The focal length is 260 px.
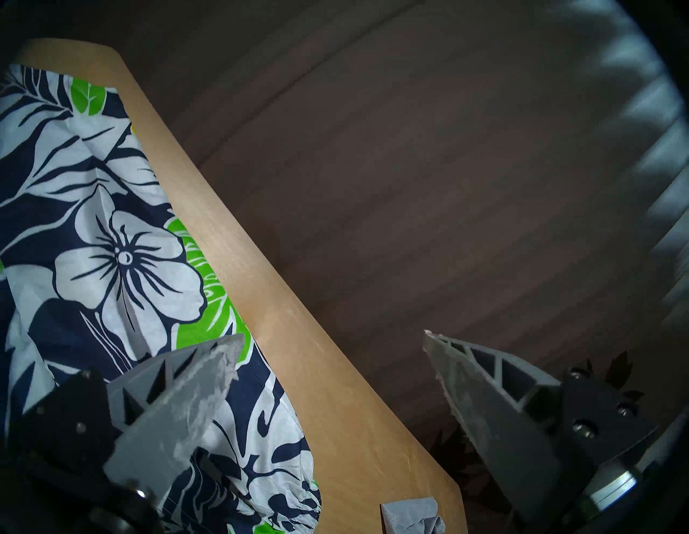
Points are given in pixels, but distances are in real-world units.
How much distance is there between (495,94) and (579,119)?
33.4 centimetres

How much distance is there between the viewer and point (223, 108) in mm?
760

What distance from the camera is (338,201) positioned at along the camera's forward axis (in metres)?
0.855

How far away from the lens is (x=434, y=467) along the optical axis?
537mm

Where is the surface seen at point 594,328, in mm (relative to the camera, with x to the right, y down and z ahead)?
(1139, 283, 969)

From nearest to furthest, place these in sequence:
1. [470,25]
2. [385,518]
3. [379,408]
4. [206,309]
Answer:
[206,309]
[385,518]
[379,408]
[470,25]

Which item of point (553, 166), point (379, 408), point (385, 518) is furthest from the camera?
point (553, 166)

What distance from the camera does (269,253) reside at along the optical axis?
937mm

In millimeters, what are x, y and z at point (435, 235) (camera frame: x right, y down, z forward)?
(327, -100, 874)

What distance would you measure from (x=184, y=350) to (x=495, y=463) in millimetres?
104

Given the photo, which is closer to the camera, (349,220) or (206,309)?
(206,309)

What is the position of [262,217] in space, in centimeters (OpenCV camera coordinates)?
(-26.5, -16.5, 88.9)

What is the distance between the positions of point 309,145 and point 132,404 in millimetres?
844

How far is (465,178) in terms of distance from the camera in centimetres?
80.3

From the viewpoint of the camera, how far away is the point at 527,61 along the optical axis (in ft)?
2.156

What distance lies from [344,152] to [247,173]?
32.2 cm

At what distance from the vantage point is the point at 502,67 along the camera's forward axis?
675mm

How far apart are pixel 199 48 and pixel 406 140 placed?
0.713m

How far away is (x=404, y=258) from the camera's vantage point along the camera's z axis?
90.8 cm

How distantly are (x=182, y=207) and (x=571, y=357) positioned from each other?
1.540 metres

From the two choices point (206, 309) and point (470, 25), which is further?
point (470, 25)

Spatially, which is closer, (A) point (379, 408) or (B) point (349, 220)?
(A) point (379, 408)

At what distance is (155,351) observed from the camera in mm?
156
